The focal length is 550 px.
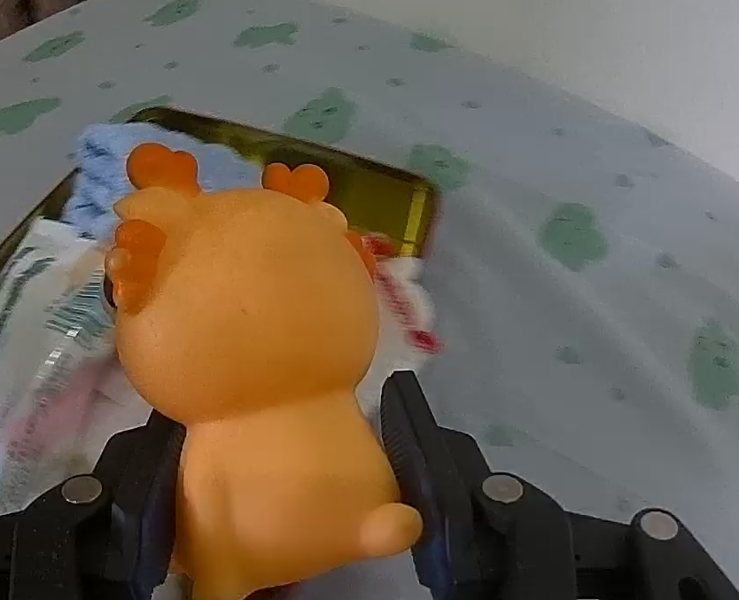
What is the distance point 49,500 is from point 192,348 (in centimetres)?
3.4

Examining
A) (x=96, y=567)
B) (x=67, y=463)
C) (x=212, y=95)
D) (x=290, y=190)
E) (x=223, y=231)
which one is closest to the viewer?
(x=96, y=567)

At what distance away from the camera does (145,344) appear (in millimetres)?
83

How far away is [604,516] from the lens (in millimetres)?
221

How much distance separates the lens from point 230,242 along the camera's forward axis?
86mm

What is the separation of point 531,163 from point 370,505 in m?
0.326

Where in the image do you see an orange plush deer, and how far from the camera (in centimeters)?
(243, 335), 8.4 centimeters

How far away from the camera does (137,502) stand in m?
0.073

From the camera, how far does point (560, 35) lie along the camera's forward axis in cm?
38.6

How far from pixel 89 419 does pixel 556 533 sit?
0.160 meters

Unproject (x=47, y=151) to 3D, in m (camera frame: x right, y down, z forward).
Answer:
(-0.224, -0.102, 0.326)

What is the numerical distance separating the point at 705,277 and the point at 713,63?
0.162m

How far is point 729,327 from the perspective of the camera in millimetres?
294

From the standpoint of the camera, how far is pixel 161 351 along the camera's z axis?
83mm

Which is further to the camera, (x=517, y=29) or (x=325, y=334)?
(x=517, y=29)

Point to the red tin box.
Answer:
[420, 193]

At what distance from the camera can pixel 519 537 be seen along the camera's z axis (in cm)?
7.2

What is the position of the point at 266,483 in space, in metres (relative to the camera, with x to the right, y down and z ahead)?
(-0.016, 0.030, 0.083)

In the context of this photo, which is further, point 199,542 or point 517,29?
point 517,29
